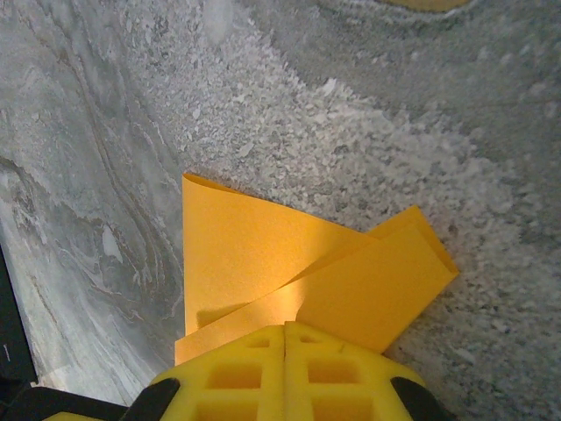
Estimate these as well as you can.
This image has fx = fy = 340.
Relative to the surface at [450, 223], how far back does the surface at [268, 305] sit?
A. 3.6 centimeters B. 1.7 centimeters
A. 3.6 centimeters
Estimate, in the real 3D scene, the distance from the surface at [118, 82] to the surface at [29, 234].
A. 36.1 centimeters B. 23.7 centimeters C. 54.9 centimeters
B. 23.7 centimeters
Camera-wise, the surface at [309, 169] or the surface at [118, 82], which is closer?
A. the surface at [309, 169] B. the surface at [118, 82]
A. the surface at [309, 169]
Is the surface at [76, 363] at a shallower depth than the surface at [364, 98]?
A. Yes B. No
B. No
How far does the surface at [29, 234] lie from the point of view of this shot?
A. 29.3 centimeters B. 57.3 centimeters C. 111.9 centimeters
A. 29.3 centimeters
Please give distance of the surface at [309, 169] from the surface at [268, 305].
A. 4.2 centimeters B. 14.5 centimeters C. 7.8 centimeters D. 2.2 centimeters
A. 4.2 centimeters
